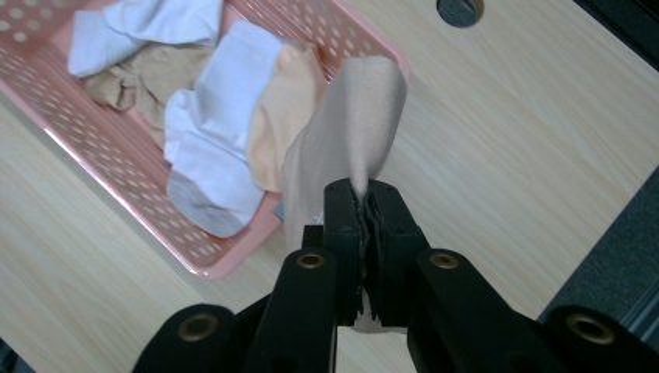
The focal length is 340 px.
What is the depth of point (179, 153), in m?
0.292
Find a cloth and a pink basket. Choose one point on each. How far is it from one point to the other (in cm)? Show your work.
Cloth: pixel (291, 97), depth ≈ 27.8 cm
Pink basket: pixel (103, 135), depth ≈ 29.1 cm
Gap across the image ≈ 16.8 cm
Depth gap = 29.1 − 27.8 = 1.3 cm
Straight-line distance = √(gap across the image² + depth gap²) = √(16.8² + 1.3²) = 16.9 cm
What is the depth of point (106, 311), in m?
0.297
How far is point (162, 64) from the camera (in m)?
0.301
